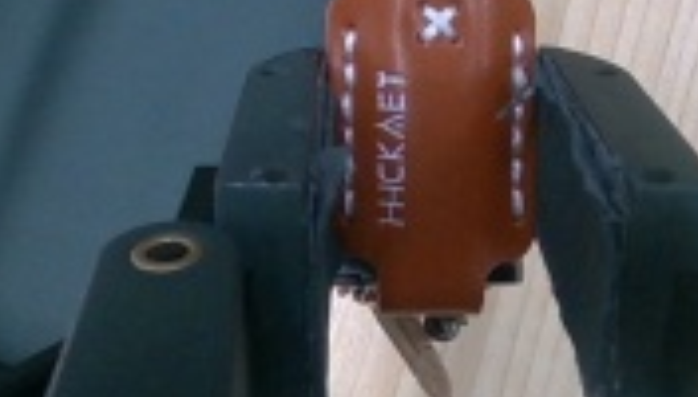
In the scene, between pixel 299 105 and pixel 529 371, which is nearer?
pixel 299 105

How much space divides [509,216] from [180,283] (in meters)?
0.05

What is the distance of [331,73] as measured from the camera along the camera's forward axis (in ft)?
0.34

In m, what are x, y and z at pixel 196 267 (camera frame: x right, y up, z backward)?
(-0.013, -0.006, -0.075)

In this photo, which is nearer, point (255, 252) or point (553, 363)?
point (255, 252)

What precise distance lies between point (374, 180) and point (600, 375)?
34 mm

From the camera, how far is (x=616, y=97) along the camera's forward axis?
95 millimetres

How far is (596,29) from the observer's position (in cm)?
26.2

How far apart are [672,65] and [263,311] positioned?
0.706ft

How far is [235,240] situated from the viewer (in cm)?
8.1

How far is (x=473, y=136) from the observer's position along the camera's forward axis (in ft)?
0.34

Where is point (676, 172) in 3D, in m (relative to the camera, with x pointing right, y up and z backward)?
(0.030, 0.002, -0.079)

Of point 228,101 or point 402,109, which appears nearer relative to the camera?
point 402,109

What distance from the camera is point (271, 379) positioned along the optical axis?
0.278ft

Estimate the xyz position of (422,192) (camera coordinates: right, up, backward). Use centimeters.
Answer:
(0.9, 0.1, -10.3)

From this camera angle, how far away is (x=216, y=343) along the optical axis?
2.62 inches

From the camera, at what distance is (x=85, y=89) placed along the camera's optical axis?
0.874ft

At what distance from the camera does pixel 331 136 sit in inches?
3.91

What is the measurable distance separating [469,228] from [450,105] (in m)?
0.01

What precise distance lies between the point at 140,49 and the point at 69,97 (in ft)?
0.09

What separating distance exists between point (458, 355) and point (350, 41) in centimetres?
17.6
